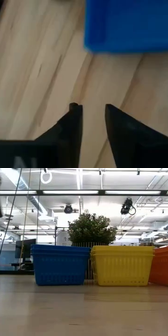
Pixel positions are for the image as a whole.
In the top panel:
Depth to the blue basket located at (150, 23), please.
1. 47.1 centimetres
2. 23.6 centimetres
2
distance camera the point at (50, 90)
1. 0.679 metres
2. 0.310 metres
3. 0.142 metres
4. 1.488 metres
2
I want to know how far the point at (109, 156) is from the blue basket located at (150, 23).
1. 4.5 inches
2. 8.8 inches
2
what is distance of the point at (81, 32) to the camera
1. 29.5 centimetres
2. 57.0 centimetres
1
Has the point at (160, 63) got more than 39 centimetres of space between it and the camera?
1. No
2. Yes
1
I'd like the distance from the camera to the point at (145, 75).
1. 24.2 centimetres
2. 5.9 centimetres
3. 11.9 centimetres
1
